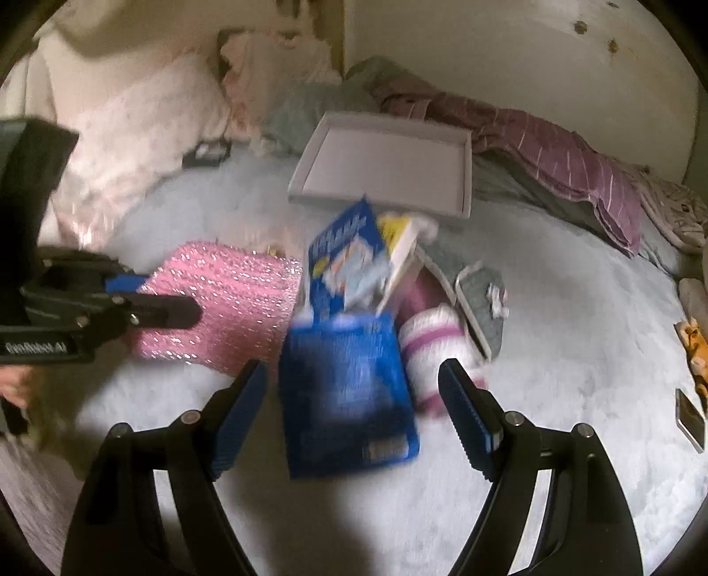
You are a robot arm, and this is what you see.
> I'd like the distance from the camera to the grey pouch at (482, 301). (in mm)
230mm.
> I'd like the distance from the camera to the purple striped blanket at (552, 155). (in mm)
380mm.
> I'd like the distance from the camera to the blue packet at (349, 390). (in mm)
197mm.
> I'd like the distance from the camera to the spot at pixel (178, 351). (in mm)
129mm.
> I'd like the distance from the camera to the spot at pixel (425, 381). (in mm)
185mm.
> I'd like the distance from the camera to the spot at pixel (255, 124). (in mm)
717mm.
